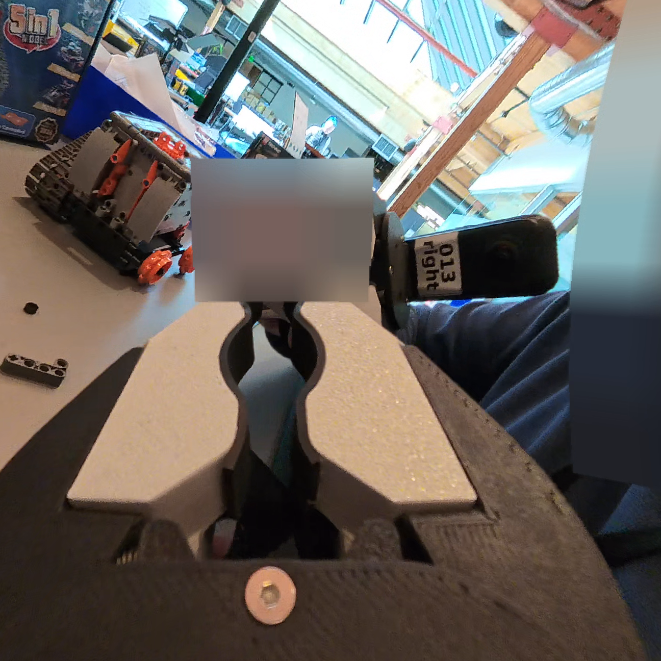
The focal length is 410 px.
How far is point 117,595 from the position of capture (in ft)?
0.156

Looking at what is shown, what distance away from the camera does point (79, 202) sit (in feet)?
1.066

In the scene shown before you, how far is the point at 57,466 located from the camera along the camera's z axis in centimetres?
6.4

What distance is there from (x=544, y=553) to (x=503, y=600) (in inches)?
0.42

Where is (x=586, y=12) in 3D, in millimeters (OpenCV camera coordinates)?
(1880, -2402, 3273)

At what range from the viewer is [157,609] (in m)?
0.047

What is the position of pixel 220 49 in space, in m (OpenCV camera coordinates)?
(-1.193, -3.002, 4.089)

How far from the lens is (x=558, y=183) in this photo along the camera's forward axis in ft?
13.595

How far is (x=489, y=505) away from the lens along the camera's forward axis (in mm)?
68

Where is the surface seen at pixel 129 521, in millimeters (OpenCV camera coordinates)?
(-30, 28, 59)

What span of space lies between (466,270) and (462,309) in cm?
23.5

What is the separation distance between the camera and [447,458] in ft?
0.244

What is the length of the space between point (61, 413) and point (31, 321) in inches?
8.40

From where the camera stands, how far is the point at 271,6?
4.529ft

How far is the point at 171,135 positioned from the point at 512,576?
1.369ft

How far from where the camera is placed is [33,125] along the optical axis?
1.330ft
